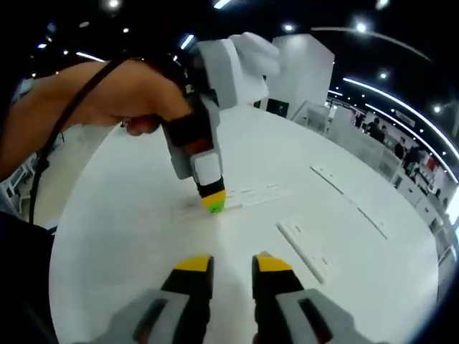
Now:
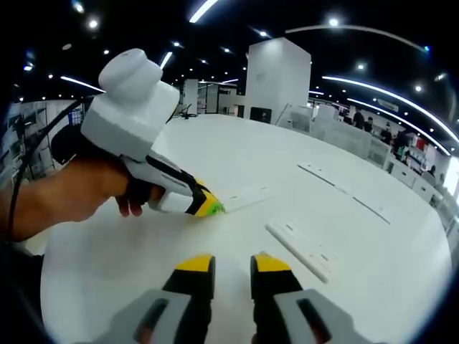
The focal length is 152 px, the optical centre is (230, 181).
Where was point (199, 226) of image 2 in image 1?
[216, 218]
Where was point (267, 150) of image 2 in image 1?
[283, 148]
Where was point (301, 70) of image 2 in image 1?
[323, 69]
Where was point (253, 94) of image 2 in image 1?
[272, 86]
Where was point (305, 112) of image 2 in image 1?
[322, 111]
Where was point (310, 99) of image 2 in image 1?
[329, 98]
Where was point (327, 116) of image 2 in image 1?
[343, 118]
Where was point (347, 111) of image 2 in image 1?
[364, 116]
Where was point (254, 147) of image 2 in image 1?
[270, 142]
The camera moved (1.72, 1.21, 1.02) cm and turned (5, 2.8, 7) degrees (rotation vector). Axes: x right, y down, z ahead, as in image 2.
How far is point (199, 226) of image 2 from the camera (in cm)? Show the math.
Same point in image 1: (216, 218)
Lens distortion: small
With the camera's turn undone = (216, 218) rotated by (-5, -2.8, -7) degrees = (214, 235)
Shift in x = 214 - 199 = 15 px
Pixels from centre = 214 - 230 = -16 px
Depth = (focal length * move right - pixels from centre * move ahead) / shift = (152 * 1.72 - (-16) * 1.02) / 15 = (261.44 - (-16.32)) / 15 = 277.76 / 15 = 18.5 cm
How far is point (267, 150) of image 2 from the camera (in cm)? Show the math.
Same point in image 1: (283, 148)
Lens distortion: small
With the camera's turn undone = (283, 148) rotated by (-5, -2.8, -7) degrees = (271, 156)
Shift in y = 156 - 150 = 6 px, too small to triangulate
Depth by eye ≈ 46.6 cm
